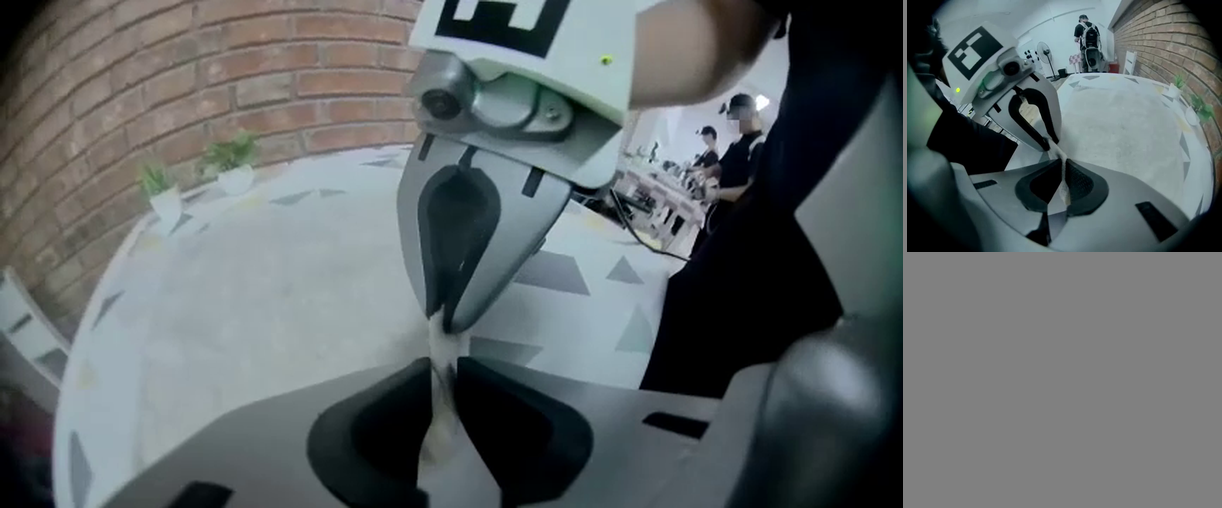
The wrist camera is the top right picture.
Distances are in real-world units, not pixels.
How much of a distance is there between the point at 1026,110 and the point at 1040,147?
6.460ft

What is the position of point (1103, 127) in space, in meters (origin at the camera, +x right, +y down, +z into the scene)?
(0.077, 0.007, 0.137)

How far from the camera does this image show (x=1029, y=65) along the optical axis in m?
0.078

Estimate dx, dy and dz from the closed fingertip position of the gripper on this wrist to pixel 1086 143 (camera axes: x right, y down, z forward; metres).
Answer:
(0.045, -0.018, 0.020)

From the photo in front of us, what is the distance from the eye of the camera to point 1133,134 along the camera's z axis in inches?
4.37

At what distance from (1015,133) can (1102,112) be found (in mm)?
175

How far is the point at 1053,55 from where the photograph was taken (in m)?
2.045

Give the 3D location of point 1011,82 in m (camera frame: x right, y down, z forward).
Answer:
(-0.071, -0.055, 0.078)

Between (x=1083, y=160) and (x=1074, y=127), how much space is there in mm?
69

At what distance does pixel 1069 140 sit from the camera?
0.452 feet

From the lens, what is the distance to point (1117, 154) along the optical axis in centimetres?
10.1

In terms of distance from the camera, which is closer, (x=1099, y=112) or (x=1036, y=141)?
(x=1036, y=141)

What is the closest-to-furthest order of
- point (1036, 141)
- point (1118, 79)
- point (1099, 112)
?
1. point (1036, 141)
2. point (1099, 112)
3. point (1118, 79)

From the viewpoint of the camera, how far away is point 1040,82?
0.314 feet

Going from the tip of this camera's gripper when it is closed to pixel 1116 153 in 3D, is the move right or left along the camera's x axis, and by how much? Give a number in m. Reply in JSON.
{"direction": "right", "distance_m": 0.091}

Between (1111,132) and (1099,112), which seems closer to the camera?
(1111,132)

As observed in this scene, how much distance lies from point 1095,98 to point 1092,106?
0.126 feet

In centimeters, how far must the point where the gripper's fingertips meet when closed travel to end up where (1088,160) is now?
4.4

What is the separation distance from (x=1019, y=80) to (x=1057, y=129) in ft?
0.286

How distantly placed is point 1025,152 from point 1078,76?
0.405m

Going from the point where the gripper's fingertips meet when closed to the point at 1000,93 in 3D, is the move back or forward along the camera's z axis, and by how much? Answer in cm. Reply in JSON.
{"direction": "back", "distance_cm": 3.2}

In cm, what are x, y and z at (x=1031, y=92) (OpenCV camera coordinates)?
(-4.8, -4.6, 9.6)

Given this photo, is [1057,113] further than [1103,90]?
No

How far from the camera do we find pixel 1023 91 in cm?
9.0

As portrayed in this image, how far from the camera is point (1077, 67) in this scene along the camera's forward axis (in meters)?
2.001

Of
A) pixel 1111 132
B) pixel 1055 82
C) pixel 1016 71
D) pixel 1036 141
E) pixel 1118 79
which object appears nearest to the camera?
pixel 1016 71

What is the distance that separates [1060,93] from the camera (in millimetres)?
267
